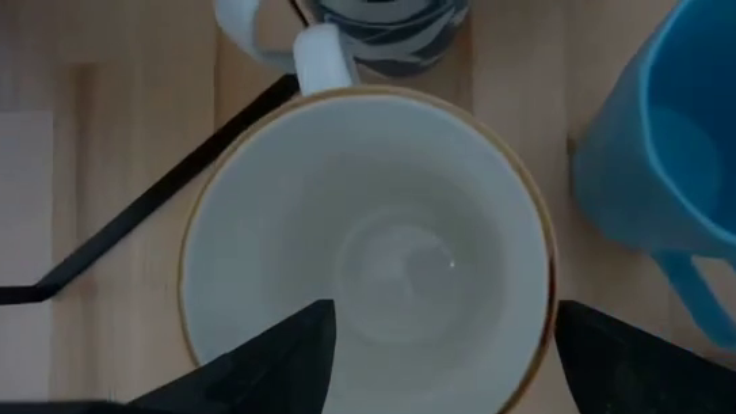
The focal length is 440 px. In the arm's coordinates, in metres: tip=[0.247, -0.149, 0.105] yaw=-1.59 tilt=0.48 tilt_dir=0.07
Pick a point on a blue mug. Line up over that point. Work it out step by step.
Blue mug: at (716, 136)
Going straight down, the gripper lands at: (444, 316)
Gap right in the picture ≈ 0.126 m
Gap up in the picture ≈ 0.083 m
Picture right, in the arm's axes = (cos(yaw), sin(yaw)) = (cos(-1.59), sin(-1.59)) = (-0.019, -1.000)
Picture up, in the arm's axes = (-sin(yaw), cos(yaw)) = (1.000, -0.019)
Move = gap right * picture right + gap up * picture up = 0.126 * (-0.019, -1.000) + 0.083 * (1.000, -0.019) = (0.081, -0.128) m
Goal = tip + move = (0.247, -0.149) + (0.081, -0.128) = (0.328, -0.277) m
Length of the move = sqrt(0.081^2 + (-0.128)^2) = 0.151 m
Lined up to begin with (within 0.02 m)? 0.151 >= 0.02, so no
